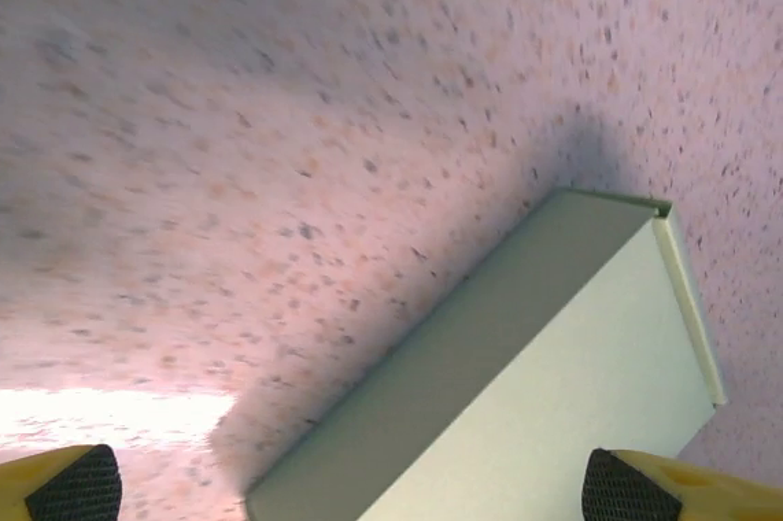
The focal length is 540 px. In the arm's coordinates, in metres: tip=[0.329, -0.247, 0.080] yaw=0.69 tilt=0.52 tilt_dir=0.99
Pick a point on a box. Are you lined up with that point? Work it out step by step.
Box: pixel (509, 403)
Where the gripper would land: (236, 332)
Gap right in the image ≈ 0.066 m
Gap up in the image ≈ -0.021 m
Image right, in the arm's axes = (cos(yaw), sin(yaw)) = (cos(0.69), sin(0.69)) = (0.771, 0.637)
Image up, in the arm's axes = (-sin(yaw), cos(yaw)) = (-0.637, 0.771)
Move = gap right · image right + gap up · image up = 0.066 · (0.771, 0.637) + (-0.021) · (-0.637, 0.771) = (0.064, 0.026) m
Goal = tip + move = (0.329, -0.247) + (0.064, 0.026) = (0.393, -0.221) m
Length of the move = √(0.064² + 0.026²) = 0.069 m
Lined up (within 0.02 m)? 0.069 ≥ 0.02, so no
